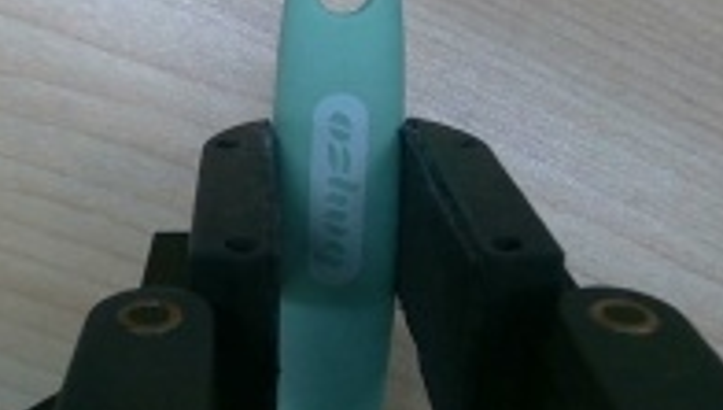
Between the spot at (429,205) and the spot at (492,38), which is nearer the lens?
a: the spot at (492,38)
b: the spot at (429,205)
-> b: the spot at (429,205)
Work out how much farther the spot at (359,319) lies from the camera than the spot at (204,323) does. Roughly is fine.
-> 4 cm
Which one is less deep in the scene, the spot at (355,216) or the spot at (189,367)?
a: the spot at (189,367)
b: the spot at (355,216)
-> a: the spot at (189,367)
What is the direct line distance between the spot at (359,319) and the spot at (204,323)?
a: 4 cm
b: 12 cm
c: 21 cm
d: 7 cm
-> a: 4 cm
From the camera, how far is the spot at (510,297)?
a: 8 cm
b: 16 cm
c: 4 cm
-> a: 8 cm
